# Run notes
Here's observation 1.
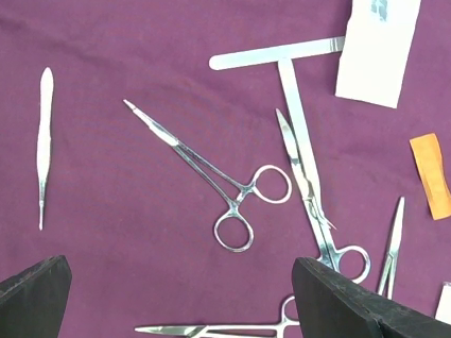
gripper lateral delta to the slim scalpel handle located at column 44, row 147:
Left 90mm
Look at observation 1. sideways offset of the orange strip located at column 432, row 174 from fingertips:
Right 175mm
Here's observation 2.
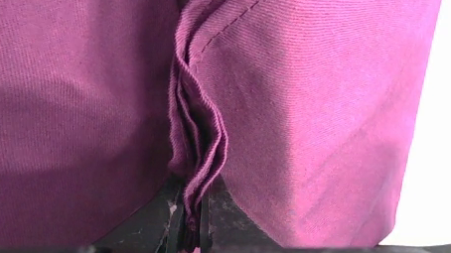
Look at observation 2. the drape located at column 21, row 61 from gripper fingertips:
77mm
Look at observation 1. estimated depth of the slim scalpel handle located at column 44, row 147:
263mm
